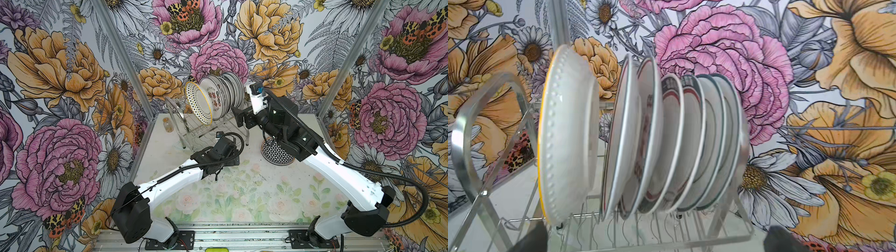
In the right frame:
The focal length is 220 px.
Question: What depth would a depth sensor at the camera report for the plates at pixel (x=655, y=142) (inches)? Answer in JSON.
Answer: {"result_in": 8.4}

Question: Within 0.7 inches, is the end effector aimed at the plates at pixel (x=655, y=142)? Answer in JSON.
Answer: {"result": false}

